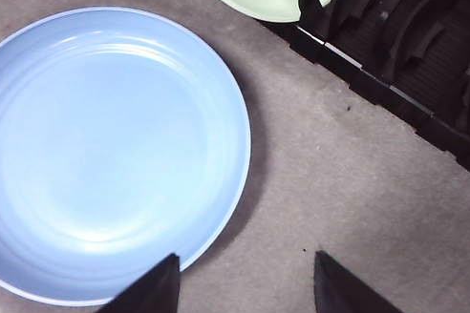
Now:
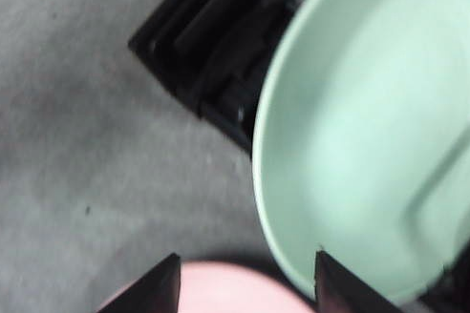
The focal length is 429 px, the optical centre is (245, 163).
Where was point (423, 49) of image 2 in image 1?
out of view
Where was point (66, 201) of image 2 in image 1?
out of view
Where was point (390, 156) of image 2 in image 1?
out of view
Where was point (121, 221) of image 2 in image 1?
[10, 1]
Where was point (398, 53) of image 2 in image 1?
out of view
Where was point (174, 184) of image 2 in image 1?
out of view
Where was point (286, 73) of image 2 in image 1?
out of view
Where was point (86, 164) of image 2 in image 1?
out of view
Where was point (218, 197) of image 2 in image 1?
out of view
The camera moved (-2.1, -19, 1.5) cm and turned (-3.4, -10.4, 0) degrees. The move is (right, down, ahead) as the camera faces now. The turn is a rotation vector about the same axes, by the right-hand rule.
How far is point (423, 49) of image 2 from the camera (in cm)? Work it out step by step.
In image 1: out of view, so can't triangulate
Depth by eye ≈ 24.8 cm
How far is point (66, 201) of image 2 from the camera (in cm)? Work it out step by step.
In image 1: out of view, so can't triangulate
Depth by eye ≈ 34.6 cm
